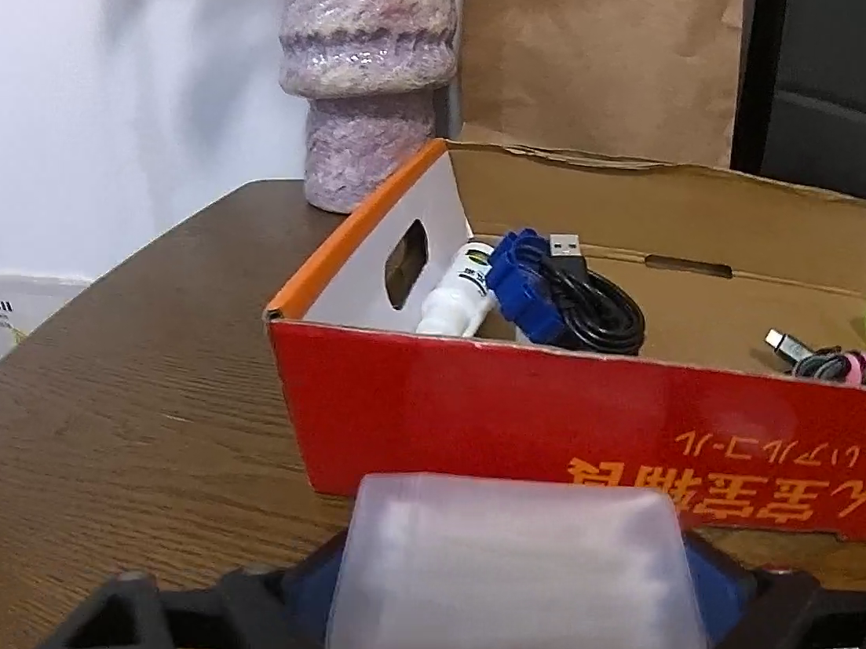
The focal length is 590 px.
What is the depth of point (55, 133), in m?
0.52
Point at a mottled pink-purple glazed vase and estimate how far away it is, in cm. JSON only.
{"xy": [368, 25], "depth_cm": 31.6}
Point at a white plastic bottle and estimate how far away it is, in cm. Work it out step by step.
Location: (460, 301)
Opposite edges: (441, 280), (488, 312)
Apparent size = sqrt((488 - 441)**2 + (312 - 280)**2) = 57 px
Physical size ~ 2.6 cm
Distance from the camera = focal length * physical size / apparent size = 590 * 2.6 / 57 = 26.9 cm
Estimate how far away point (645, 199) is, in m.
0.34
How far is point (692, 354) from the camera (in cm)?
28.3
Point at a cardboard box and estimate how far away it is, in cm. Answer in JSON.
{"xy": [721, 259], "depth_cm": 35.8}
